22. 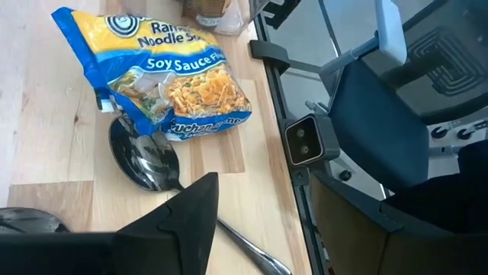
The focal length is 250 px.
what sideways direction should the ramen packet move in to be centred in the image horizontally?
right
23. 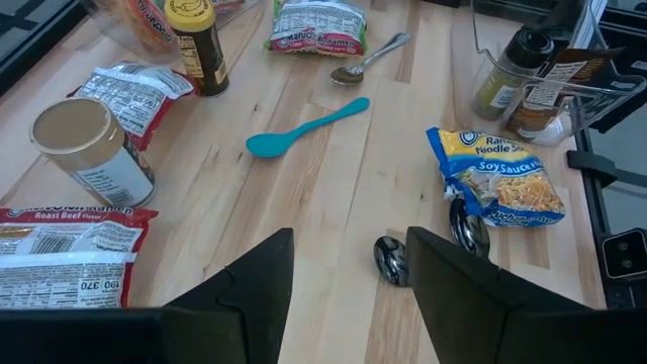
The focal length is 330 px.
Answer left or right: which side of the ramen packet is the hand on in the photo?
left
